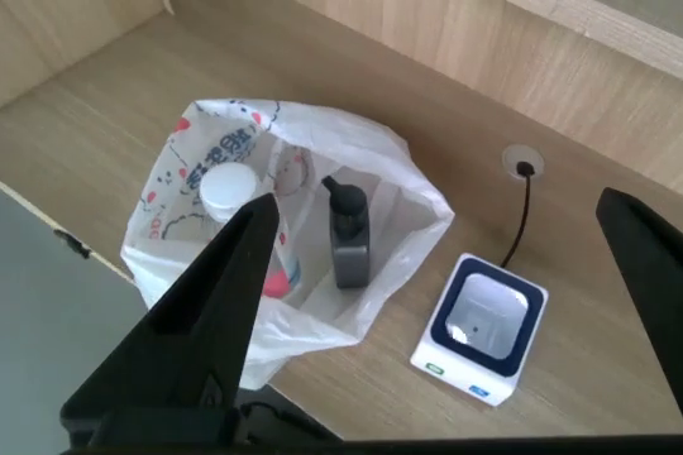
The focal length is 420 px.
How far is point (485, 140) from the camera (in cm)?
57.0
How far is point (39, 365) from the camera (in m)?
1.02
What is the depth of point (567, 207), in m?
0.53
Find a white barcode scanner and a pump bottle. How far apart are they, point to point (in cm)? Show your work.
White barcode scanner: pixel (481, 329), depth ≈ 37.1 cm
Pump bottle: pixel (347, 240), depth ≈ 36.0 cm
Difference in the image plane ≈ 14.3 cm
Depth difference = 37.1 - 36.0 = 1.1 cm
Distance = √(difference in the image plane² + depth difference²) = √(14.3² + 1.1²) = 14.3 cm
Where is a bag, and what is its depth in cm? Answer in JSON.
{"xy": [395, 263], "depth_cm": 39.8}
